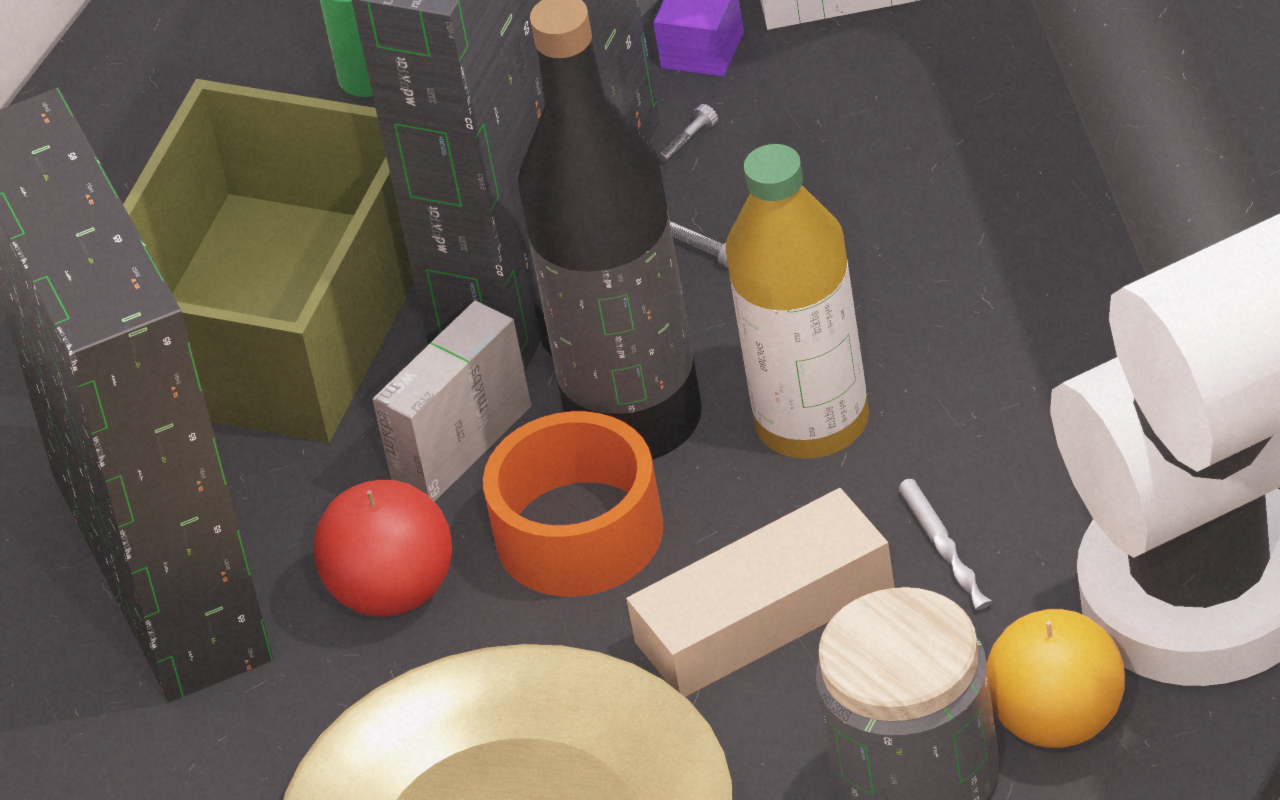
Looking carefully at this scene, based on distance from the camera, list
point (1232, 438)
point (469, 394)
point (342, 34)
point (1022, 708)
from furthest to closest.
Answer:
point (342, 34)
point (469, 394)
point (1022, 708)
point (1232, 438)

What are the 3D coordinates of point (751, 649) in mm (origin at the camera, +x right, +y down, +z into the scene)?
(59, 132, 3092)

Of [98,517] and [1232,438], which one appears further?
[98,517]

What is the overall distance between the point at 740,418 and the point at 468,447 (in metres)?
0.151

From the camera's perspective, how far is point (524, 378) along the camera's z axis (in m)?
3.233

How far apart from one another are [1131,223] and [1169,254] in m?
0.052

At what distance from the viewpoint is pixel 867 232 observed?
3.312 metres

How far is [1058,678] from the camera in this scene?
2984 millimetres

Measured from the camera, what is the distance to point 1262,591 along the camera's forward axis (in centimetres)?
304.0

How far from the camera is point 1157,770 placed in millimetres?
3011

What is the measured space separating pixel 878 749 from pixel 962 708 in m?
0.047

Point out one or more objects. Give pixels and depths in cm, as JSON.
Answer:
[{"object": "block", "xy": [759, 592], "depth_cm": 308.4}, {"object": "bottle", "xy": [604, 246], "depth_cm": 309.1}]

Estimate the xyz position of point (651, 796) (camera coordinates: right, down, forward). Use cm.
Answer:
(0.6, 20.6, 303.4)

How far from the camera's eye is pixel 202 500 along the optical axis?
3.043 metres

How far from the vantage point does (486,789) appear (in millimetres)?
3055

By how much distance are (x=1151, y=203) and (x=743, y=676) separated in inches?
14.72

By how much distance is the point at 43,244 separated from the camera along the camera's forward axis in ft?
9.831

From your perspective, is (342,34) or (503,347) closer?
(503,347)
